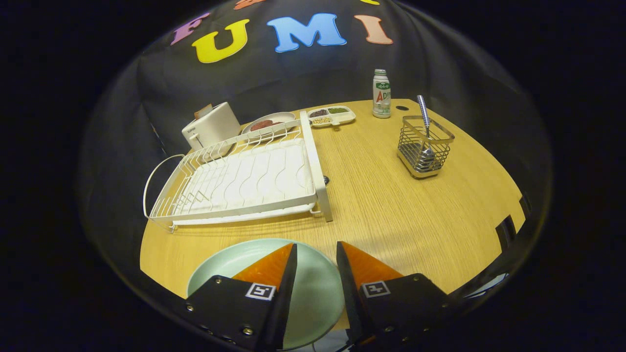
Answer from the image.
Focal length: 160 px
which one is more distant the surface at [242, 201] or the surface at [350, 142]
The surface at [350, 142], it's more distant.
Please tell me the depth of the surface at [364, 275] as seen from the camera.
Roughly 8.2 cm.
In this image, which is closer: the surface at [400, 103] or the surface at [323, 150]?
The surface at [323, 150] is closer.
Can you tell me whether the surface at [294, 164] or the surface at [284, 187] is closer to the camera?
The closer one is the surface at [284, 187].
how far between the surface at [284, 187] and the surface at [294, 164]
That's roughly 7.7 cm.
